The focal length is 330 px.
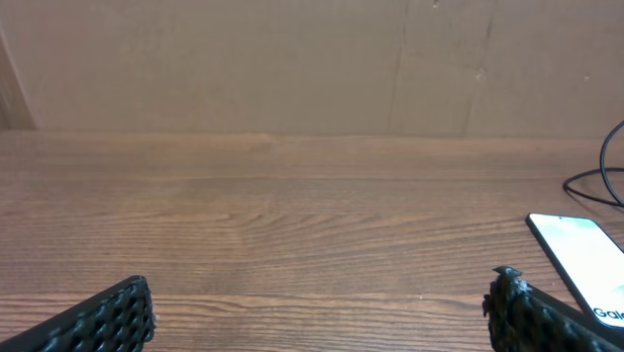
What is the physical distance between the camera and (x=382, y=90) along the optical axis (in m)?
0.587

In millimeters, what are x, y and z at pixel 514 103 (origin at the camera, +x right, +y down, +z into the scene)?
(375, -133, 604)

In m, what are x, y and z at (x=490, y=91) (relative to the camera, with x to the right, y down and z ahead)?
(0.323, -0.153, 0.593)

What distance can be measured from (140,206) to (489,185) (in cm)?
47.4

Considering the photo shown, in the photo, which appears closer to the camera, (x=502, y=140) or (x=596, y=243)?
(x=596, y=243)

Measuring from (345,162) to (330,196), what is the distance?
0.104 meters

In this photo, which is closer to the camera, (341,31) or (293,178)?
(293,178)

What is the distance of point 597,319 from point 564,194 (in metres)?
0.229

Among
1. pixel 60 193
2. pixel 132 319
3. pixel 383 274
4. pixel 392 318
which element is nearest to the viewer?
pixel 132 319

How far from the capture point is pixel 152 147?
0.558 metres

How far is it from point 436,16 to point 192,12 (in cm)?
39.4

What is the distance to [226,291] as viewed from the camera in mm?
299

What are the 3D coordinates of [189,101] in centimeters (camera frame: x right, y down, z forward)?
(-22.0, -13.3, 58.8)

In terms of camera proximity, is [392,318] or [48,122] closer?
[392,318]

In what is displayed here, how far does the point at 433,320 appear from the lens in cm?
27.8

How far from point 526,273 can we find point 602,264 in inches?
3.12

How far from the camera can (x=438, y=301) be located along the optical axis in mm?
294

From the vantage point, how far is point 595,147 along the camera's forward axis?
1.947ft

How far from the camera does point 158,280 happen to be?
0.308 meters

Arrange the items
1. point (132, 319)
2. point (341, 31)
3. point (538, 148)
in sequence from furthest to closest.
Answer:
point (538, 148)
point (341, 31)
point (132, 319)

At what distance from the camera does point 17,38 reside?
1.750 feet

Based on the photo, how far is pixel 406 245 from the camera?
359mm

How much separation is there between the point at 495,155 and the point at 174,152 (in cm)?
54.0
